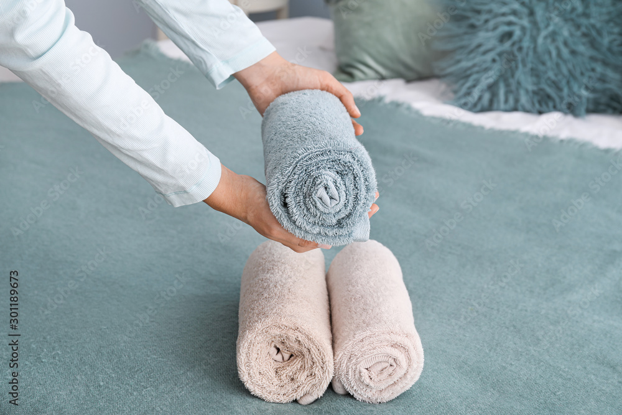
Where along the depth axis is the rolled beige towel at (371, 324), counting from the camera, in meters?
approx. 1.02 m
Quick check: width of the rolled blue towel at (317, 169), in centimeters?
approx. 14 cm
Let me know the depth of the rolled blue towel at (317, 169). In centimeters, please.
approx. 97 cm
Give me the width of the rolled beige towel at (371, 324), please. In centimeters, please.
approx. 11 cm
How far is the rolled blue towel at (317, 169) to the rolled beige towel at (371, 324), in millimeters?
approx. 231 mm
